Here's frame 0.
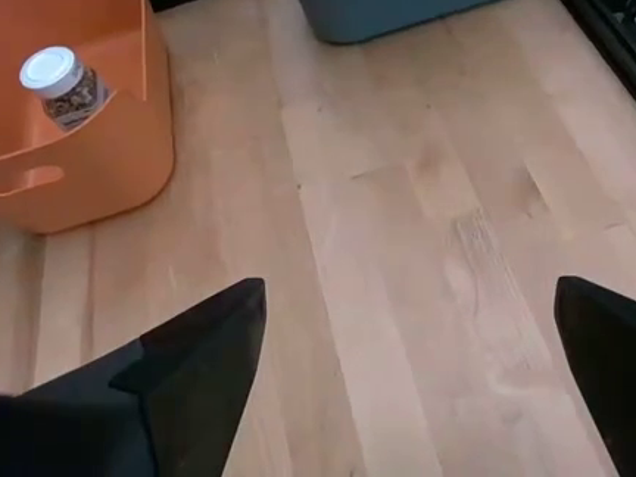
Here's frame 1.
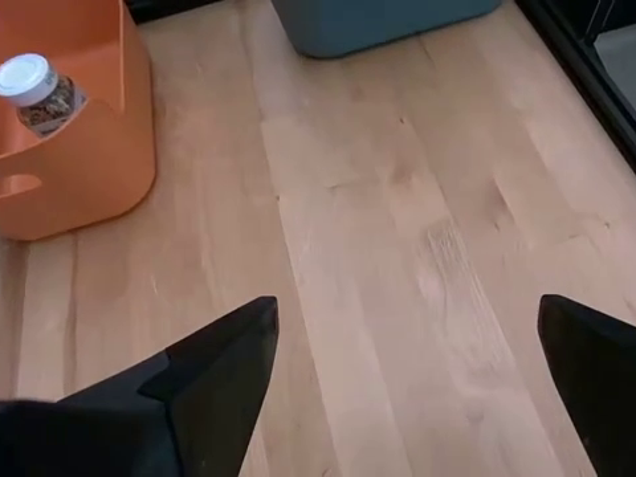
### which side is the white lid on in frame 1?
left

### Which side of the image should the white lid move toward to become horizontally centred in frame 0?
right

